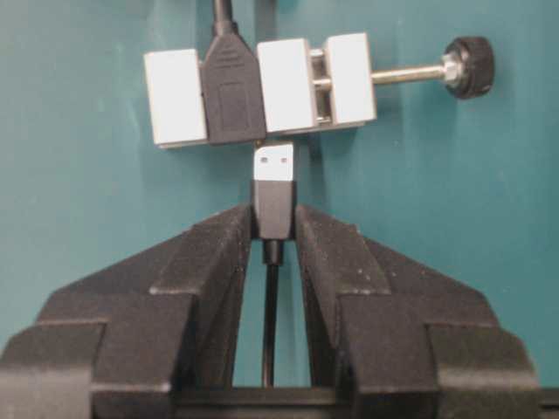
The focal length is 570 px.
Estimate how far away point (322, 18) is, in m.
0.188
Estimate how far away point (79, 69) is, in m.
0.178
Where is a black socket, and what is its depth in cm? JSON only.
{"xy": [232, 94], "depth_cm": 16.4}
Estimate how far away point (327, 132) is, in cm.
19.0
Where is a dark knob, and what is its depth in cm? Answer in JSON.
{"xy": [468, 67], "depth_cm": 17.3}
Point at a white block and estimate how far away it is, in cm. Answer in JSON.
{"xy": [288, 83], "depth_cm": 16.5}
